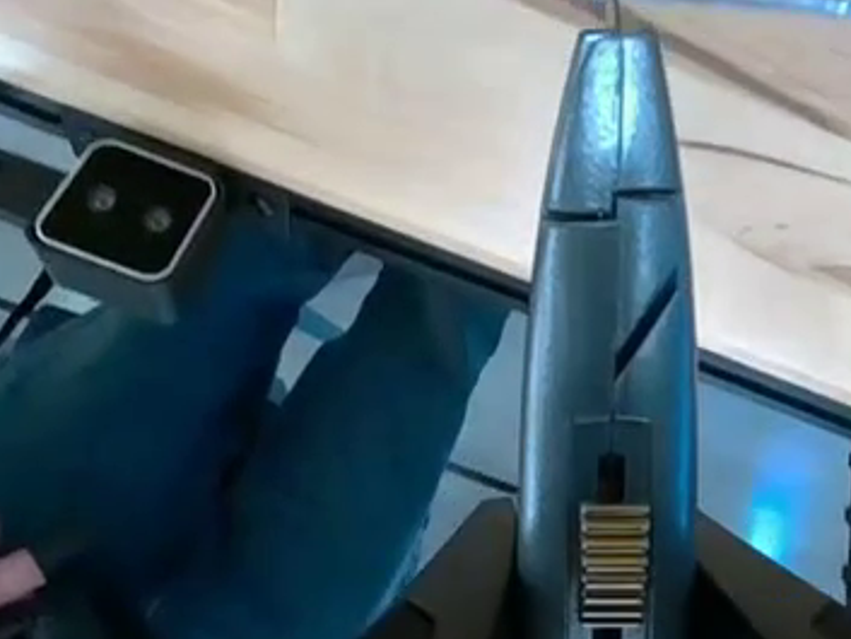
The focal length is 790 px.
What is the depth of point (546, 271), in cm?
7.8
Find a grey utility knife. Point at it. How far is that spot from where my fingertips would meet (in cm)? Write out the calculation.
Where the fingertips would meet: at (592, 537), depth ≈ 10.9 cm
Grey utility knife: at (611, 406), depth ≈ 7.7 cm
Ahead = object depth − fingertip depth = 7.7 − 10.9 = -3.2 cm
Right of the fingertips ≈ -0.1 cm
Down from the fingertips ≈ -1.8 cm
Distance = √(ahead² + right² + down²) = √((-3.2)² + (-0.1)² + (-1.8)²) = 3.7 cm
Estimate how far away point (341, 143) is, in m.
0.24
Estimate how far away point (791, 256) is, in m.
0.23
